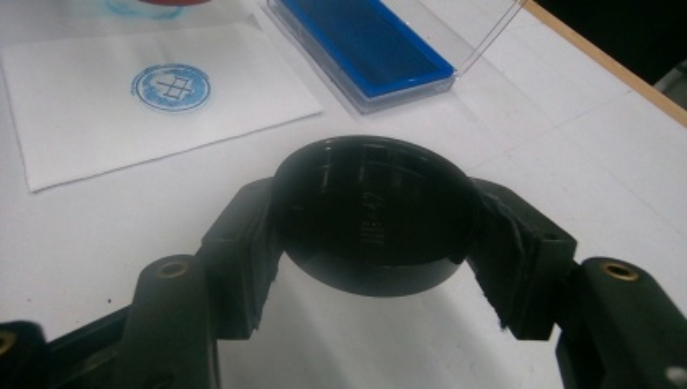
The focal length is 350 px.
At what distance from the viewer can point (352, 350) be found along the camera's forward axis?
14.3cm

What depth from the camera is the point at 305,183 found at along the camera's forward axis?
94 mm

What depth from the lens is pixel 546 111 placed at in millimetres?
288

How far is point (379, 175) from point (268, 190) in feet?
0.103

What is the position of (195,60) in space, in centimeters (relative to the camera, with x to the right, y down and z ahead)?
(-9.3, -8.5, 22.2)

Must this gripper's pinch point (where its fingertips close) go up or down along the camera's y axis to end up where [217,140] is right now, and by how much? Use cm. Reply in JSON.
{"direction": "up", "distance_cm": 3.8}

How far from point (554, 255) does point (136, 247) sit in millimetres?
151

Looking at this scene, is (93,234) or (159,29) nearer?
(93,234)

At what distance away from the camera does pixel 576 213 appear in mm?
224

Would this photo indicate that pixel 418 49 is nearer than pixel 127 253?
No

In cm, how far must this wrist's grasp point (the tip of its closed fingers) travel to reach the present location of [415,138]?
13.0

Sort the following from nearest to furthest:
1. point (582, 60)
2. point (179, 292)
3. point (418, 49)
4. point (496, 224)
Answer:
point (179, 292) → point (496, 224) → point (418, 49) → point (582, 60)

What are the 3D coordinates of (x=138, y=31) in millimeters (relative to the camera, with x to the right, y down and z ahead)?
(-132, -106, 226)

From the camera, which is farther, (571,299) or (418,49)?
(418,49)

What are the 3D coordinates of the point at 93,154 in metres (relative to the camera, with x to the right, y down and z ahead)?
(-0.120, -0.020, 0.168)

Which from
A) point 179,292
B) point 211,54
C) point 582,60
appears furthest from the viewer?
point 582,60

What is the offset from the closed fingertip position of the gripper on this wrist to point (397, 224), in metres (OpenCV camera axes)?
(0.006, -0.001, -0.020)

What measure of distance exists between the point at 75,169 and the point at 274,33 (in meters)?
0.163

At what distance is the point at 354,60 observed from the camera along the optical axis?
0.237m

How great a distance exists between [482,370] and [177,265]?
0.457 feet

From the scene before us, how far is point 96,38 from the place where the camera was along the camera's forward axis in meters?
0.214

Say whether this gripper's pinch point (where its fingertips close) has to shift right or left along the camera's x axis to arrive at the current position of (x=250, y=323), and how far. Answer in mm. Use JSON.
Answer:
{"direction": "left", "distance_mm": 28}

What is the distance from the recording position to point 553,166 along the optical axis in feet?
0.809

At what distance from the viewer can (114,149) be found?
17.2cm

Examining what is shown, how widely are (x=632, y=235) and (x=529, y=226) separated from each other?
0.214 m

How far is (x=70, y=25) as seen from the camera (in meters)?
0.215

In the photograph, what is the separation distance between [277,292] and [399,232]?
0.079 metres
